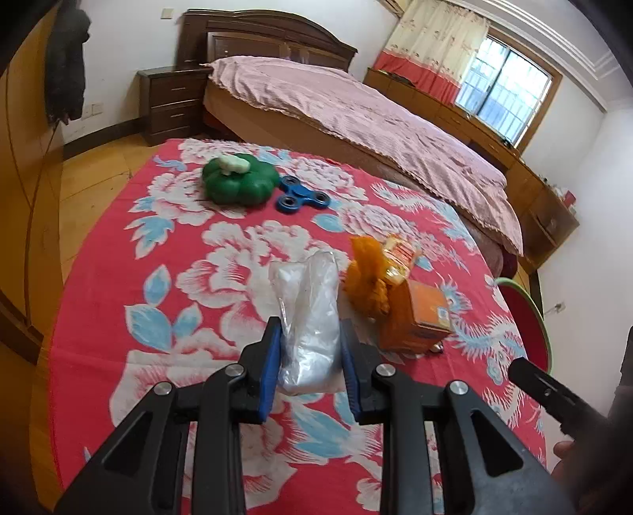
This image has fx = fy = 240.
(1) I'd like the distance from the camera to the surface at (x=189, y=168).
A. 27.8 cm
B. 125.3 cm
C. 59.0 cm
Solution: A
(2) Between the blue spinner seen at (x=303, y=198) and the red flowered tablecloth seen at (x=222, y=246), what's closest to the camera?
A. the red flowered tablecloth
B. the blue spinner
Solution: A
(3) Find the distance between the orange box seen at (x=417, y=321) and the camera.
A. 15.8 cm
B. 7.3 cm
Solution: A
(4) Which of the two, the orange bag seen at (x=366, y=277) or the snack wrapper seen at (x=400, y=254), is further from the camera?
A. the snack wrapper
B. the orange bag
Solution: A
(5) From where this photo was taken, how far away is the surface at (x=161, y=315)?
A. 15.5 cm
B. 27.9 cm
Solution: A
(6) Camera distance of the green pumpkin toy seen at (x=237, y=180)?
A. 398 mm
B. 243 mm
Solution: B
